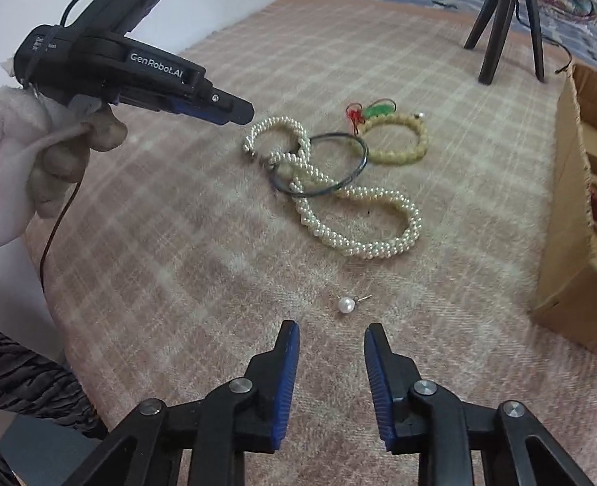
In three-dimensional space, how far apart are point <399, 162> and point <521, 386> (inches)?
That's roughly 6.4 inches.
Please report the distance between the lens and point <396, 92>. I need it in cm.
The camera is 24.8 centimeters from point <396, 92>.
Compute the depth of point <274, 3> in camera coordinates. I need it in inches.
Point <274, 3> sits about 20.7 inches away.
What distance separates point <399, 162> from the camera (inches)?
Estimated at 7.8 inches.
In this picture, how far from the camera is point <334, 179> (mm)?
I'd say 202 millimeters.
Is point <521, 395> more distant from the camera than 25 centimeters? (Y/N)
N
